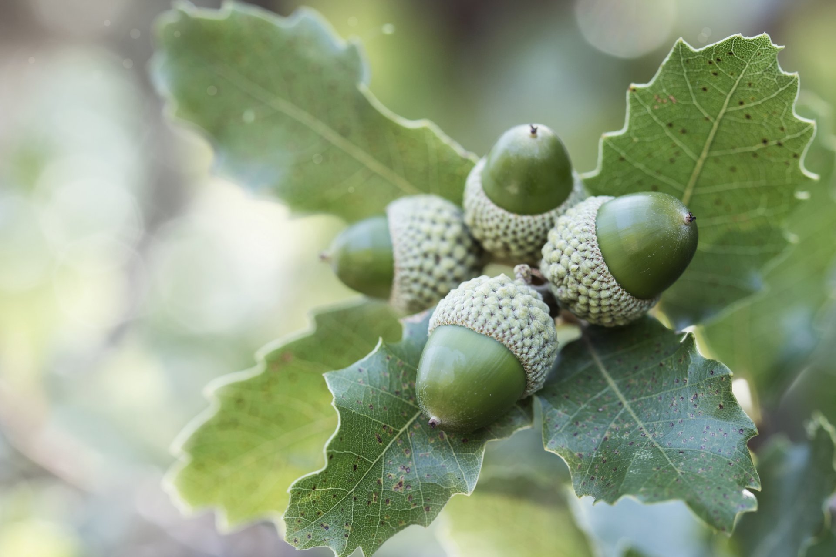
Input: Width of the green oak leaf at pixel [715, 162] please.
Output: 31 mm or so.
Input: Can I get the width of the acorn at pixel [408, 252]?
Output: Around 18 mm, I'd say.
Input: Is the cluster of acorns at pixel [502, 307] small enough across to fit a 56 mm opening? (yes/no)
Output: Yes.
Input: Estimate the distance from the camera to the cluster of acorns at pixel [502, 307].
Output: Roughly 122 mm from the viewpoint.
Input: Along its longest axis, how long is the acorn cap at pixel [587, 270]?
Output: I make the acorn cap at pixel [587, 270] about 17 mm.
